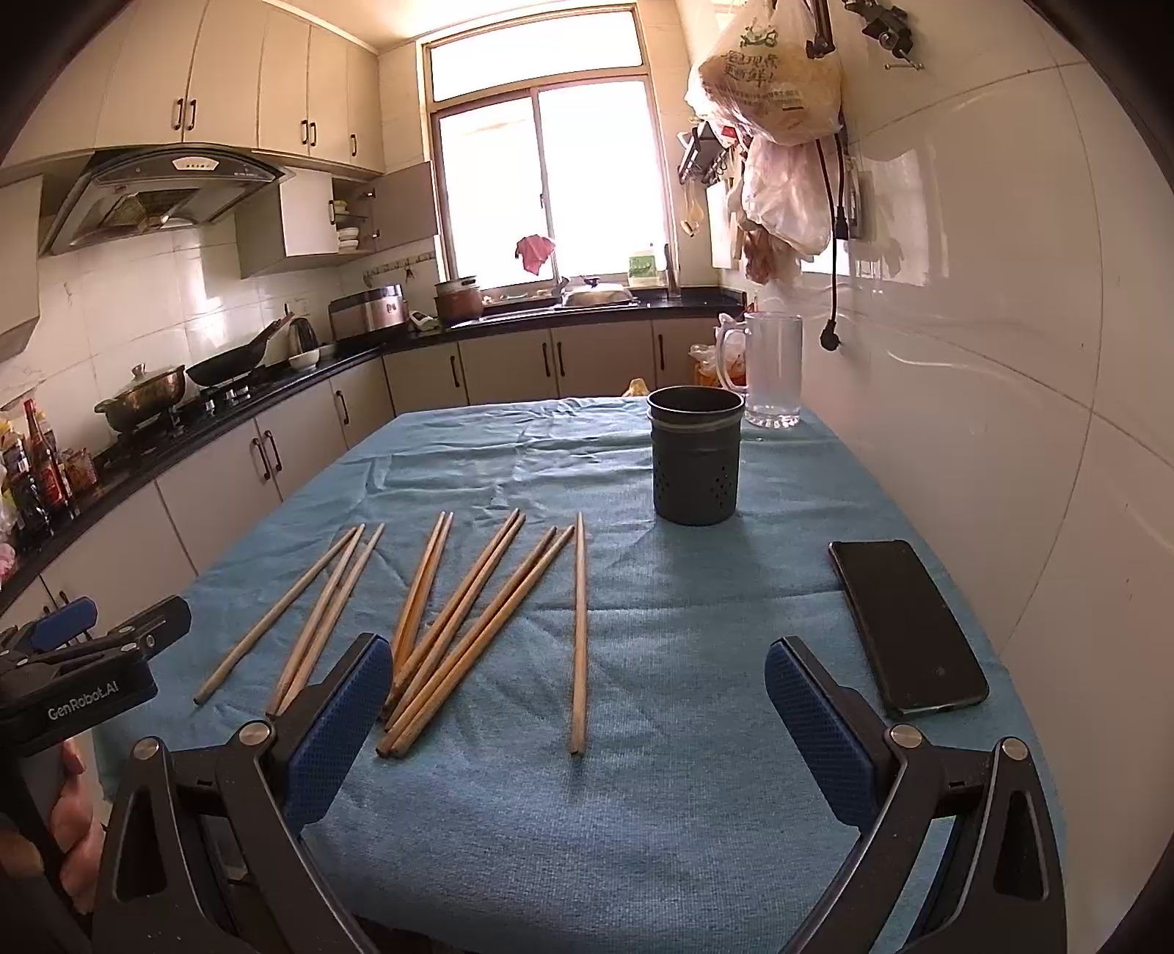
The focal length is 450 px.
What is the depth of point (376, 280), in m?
2.000
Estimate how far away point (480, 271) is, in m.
2.039
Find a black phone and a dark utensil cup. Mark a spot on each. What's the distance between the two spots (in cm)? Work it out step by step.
Black phone: pixel (923, 660), depth ~ 19.5 cm
Dark utensil cup: pixel (695, 422), depth ~ 32.3 cm
Difference across the image ~ 19.1 cm
Depth difference = 32.3 - 19.5 = 12.8 cm
Total distance = sqrt(difference across the image**2 + depth difference**2) = sqrt(19.1**2 + 12.8**2) = 23.0 cm
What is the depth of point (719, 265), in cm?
157.0
